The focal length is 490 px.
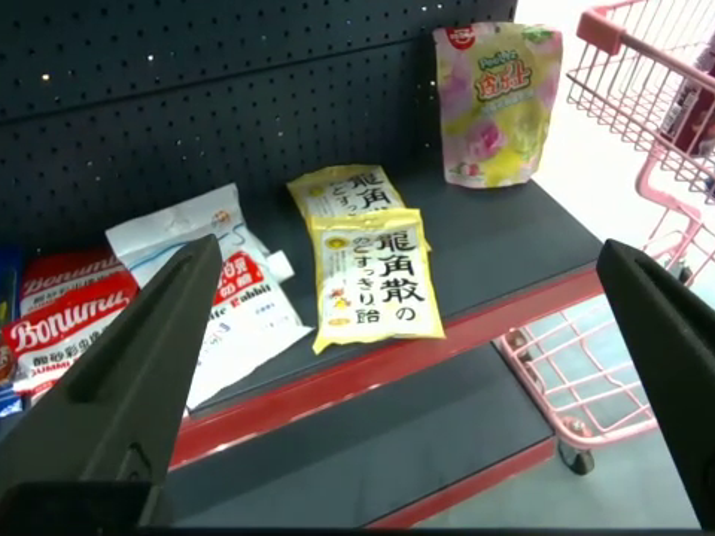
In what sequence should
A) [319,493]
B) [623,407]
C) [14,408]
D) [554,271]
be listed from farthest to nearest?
1. [623,407]
2. [319,493]
3. [554,271]
4. [14,408]

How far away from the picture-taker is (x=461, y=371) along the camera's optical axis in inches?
35.48

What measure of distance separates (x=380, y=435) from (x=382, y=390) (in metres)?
0.082

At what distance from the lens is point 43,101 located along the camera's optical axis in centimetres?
49.1

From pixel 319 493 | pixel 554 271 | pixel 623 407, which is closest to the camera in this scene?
pixel 554 271

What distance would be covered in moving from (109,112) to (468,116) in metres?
0.412

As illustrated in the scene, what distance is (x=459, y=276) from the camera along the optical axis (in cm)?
55.7

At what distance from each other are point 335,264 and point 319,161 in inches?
7.55

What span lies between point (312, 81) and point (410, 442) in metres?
0.584

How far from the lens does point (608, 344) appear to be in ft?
3.531

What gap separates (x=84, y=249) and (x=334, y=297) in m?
0.326

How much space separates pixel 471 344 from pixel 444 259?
0.106 m

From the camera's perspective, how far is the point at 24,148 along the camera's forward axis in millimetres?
512

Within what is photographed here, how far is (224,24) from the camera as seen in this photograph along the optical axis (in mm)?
509

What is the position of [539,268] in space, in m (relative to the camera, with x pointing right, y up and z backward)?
(0.214, -0.001, -0.564)

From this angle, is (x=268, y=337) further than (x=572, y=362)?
No

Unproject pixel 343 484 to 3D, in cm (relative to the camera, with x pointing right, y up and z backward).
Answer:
(-2.1, -34.7, -77.4)

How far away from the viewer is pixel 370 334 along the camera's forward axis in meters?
0.476

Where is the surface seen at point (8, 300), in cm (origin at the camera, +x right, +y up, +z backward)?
(-36.9, -3.4, -52.9)

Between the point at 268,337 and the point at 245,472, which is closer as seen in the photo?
the point at 268,337

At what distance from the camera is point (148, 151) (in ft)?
1.852

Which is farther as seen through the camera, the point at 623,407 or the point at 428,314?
the point at 623,407

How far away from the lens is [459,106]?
0.613 m
